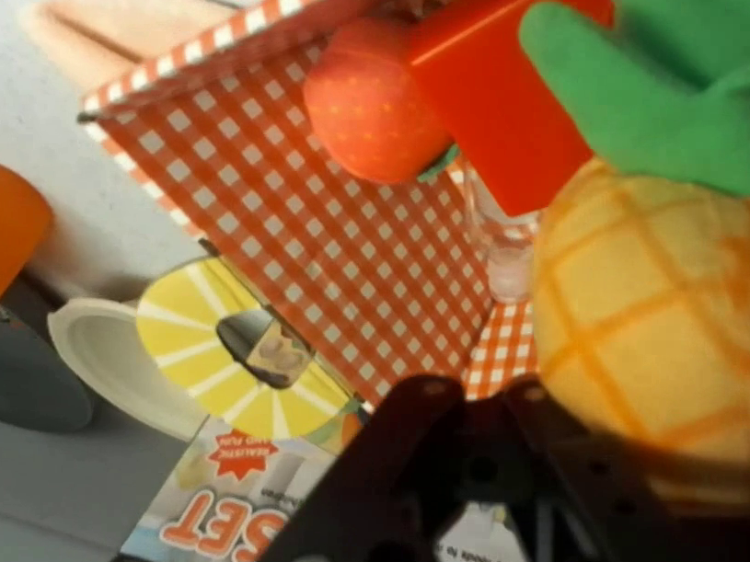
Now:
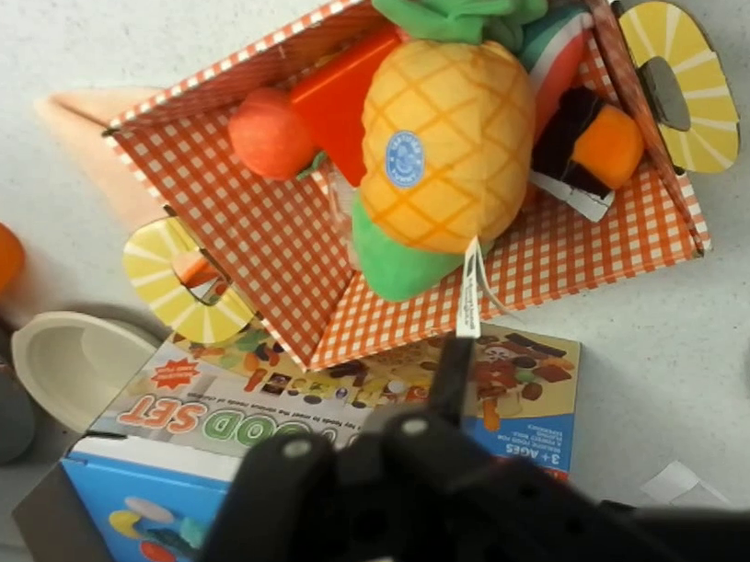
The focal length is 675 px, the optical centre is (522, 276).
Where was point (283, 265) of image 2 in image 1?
[394, 310]
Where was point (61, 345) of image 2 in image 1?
[108, 334]
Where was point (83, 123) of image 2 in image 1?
[95, 50]
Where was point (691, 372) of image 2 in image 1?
out of view
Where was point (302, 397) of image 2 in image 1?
hidden
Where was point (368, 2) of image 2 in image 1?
out of view
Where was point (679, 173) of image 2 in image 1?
out of view
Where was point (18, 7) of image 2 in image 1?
out of view
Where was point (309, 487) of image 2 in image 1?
on the gripper
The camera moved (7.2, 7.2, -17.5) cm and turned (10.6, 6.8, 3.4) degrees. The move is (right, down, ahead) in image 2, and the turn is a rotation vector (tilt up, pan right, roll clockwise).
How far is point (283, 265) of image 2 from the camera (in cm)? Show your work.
In image 1: (394, 310)
Lens distortion: small
Without the rotation = (394, 310) rotated by (-10.6, -6.8, -3.4) degrees = (310, 452)
Disparity in y = 452 - 265 = 187 px
Pixels from centre = 452 - 276 = 176 px
Depth = (focal length * move down - pixels from centre * move ahead) / disparity = (675 * 7.2 - 176 * (-17.5)) / 187 = (4860 - (-3080)) / 187 = 7940 / 187 = 42.5 cm
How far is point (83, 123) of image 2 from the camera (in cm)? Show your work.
In image 1: (95, 50)
Lens distortion: small
Without the rotation = (95, 50) rotated by (-10.6, -6.8, -3.4) degrees = (-15, 198)
Disparity in x = -15 - 83 = -98 px
Pixels from centre = -15 - 522 = -537 px
Depth = (focal length * move right - pixels from centre * move ahead) / disparity = (675 * 7.2 - (-537) * (-17.5)) / (-98) = (4860 - 9397.5) / (-98) = -4537.5 / (-98) = 46.3 cm
